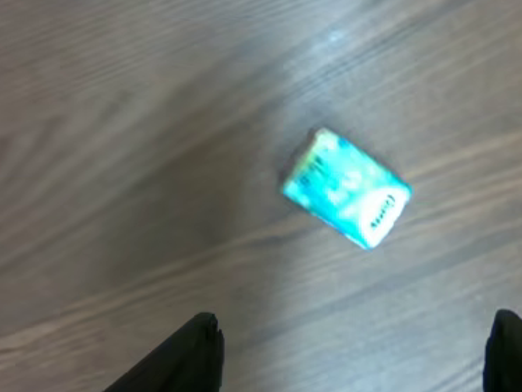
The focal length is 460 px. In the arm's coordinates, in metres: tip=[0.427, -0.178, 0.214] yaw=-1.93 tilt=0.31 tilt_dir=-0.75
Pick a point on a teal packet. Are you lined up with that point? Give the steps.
Teal packet: at (338, 184)
Spot straight below the gripper: (289, 180)
Gap right in the image ≈ 0.031 m
Gap up in the image ≈ -0.002 m
Image right, in the arm's axes = (cos(yaw), sin(yaw)) = (cos(-1.93), sin(-1.93)) = (-0.352, -0.936)
Image up, in the arm's axes = (-sin(yaw), cos(yaw)) = (0.936, -0.352)
Move = gap right * image right + gap up * image up = 0.031 * (-0.352, -0.936) + (-0.002) * (0.936, -0.352) = (-0.013, -0.028) m
Target = tip + move = (0.427, -0.178) + (-0.013, -0.028) = (0.414, -0.206) m
Length of the move = sqrt((-0.013)^2 + (-0.028)^2) = 0.031 m
Lined up (within 0.02 m)? 0.031 >= 0.02, so no
